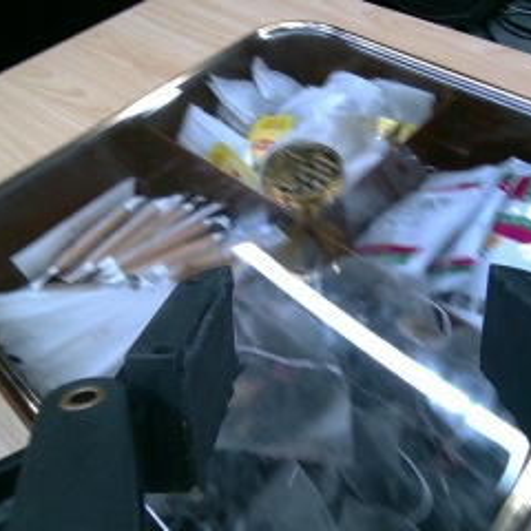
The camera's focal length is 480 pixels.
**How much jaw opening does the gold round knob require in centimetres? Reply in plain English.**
About 3.1 cm.

